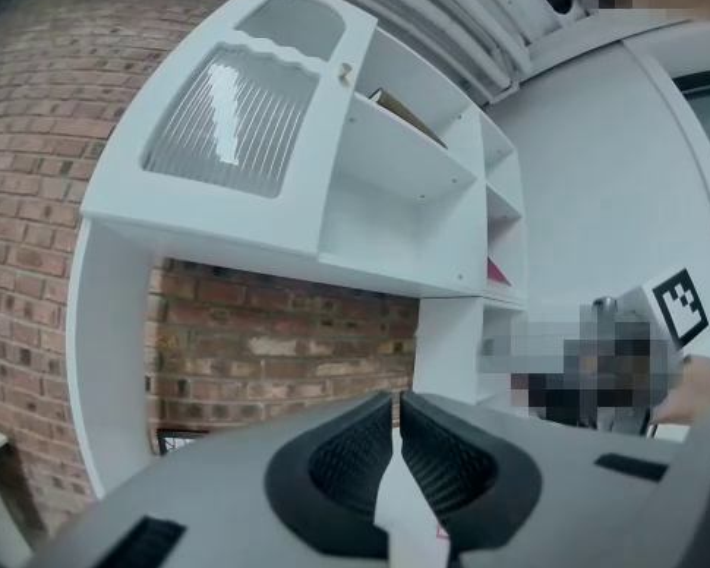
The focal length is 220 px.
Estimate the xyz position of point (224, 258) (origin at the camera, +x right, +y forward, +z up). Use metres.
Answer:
(-0.228, 0.368, 0.044)

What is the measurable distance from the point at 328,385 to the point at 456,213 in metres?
0.608

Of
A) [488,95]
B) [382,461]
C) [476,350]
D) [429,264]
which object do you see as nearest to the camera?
[382,461]

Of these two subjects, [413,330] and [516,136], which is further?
[516,136]

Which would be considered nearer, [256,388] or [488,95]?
[256,388]

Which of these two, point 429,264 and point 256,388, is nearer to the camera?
point 256,388

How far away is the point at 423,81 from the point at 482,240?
1.712 feet

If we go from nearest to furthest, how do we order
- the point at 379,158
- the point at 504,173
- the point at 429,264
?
the point at 379,158, the point at 429,264, the point at 504,173

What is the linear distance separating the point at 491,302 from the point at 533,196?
80.7cm

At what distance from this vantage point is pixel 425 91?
21.14 inches

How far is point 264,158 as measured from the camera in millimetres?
261

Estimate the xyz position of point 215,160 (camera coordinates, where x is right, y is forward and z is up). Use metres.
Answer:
(-0.175, 0.237, 0.150)

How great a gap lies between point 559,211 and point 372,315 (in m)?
0.970

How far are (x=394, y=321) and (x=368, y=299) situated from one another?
124mm

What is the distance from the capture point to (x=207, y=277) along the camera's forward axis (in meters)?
0.485

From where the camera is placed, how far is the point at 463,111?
567mm

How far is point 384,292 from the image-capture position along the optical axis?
63.2 centimetres

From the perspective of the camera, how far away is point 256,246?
0.834ft

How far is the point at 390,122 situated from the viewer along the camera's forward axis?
15.10 inches

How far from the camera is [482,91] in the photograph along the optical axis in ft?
2.939

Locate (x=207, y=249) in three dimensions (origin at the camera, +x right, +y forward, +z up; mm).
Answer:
(-218, 303, 50)

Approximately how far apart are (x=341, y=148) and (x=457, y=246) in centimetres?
38.5

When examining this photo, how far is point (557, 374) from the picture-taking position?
0.112 meters
